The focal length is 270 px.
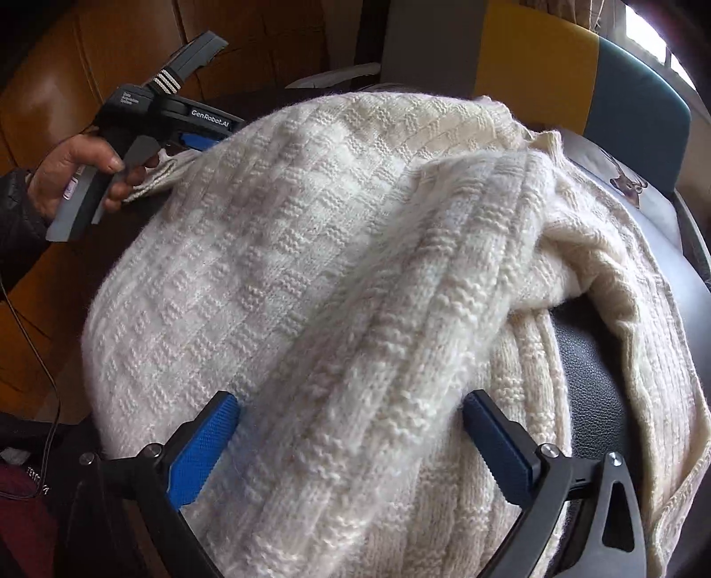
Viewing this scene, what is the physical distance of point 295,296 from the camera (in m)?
0.120

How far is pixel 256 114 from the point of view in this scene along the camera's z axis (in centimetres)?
38.4

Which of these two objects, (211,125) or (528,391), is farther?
(211,125)

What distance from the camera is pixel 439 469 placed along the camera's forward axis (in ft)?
0.281

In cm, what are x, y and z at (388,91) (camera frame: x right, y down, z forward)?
(11.1, -62.7, 59.8)

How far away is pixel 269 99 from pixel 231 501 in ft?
2.109

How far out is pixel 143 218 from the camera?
0.224 meters

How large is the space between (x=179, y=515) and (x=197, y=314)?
102 millimetres

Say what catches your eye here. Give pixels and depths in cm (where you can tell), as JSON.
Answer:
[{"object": "thin cable", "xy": [44, 367]}, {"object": "sweater", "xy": [288, 249], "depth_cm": 13.3}, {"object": "folded sleeve", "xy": [444, 266]}]

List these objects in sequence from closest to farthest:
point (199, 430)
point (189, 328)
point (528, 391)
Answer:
point (199, 430) < point (528, 391) < point (189, 328)

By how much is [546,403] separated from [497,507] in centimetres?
4.9

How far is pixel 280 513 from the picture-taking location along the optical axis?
6.3 centimetres

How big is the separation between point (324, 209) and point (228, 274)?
2.44 inches

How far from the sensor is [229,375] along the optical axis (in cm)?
10.4

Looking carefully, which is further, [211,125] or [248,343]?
[211,125]

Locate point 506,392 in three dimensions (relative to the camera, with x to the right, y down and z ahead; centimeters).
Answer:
(6.5, 3.5, 9.7)

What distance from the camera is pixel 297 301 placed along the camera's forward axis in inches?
4.68

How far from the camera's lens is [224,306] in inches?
4.79
